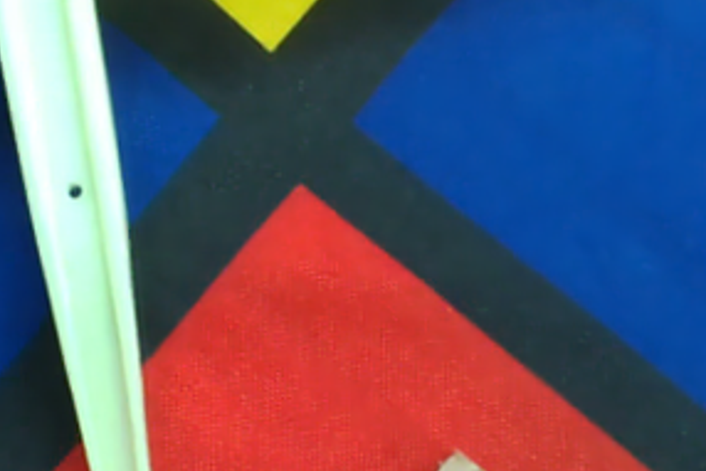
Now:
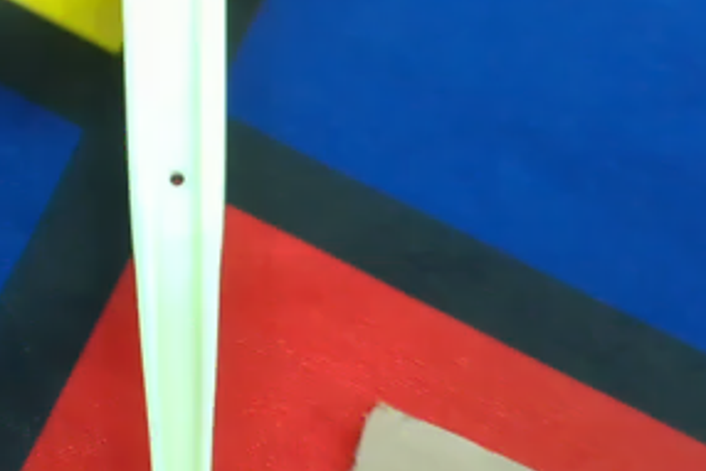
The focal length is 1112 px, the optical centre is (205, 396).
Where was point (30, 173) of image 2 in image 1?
[164, 148]
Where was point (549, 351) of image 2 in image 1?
[632, 439]
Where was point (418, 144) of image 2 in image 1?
[546, 210]
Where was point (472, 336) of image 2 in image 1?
[561, 407]
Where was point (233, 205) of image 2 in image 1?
[355, 226]
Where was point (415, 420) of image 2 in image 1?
out of view
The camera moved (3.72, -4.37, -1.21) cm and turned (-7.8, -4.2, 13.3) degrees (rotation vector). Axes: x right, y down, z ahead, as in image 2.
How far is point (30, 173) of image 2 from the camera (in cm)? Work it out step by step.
Match in image 1: (164, 148)
Lens distortion: small
With the camera's turn undone = (164, 148) rotated by (7.8, 4.2, -13.3) degrees = (169, -8)
Disparity in y = -8 - 173 = -181 px
Pixels from centre = -8 - 396 = -404 px
Depth = (focal length * move down - pixels from centre * move ahead) / disparity = (1112 * (-4.37) - (-404) * (-1.21)) / (-181) = (-4859.44 - 488.84) / (-181) = -5348.28 / (-181) = 29.5 cm
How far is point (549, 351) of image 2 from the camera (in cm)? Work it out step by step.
Match in image 1: (632, 439)
Lens distortion: small
With the camera's turn undone = (632, 439) rotated by (7.8, 4.2, -13.3) degrees = (713, 174)
Disparity in y = 174 - 351 = -177 px
Pixels from centre = 174 - 396 = -222 px
Depth = (focal length * move down - pixels from centre * move ahead) / disparity = (1112 * (-4.37) - (-222) * (-1.21)) / (-177) = (-4859.44 - 268.62) / (-177) = -5128.06 / (-177) = 29.0 cm
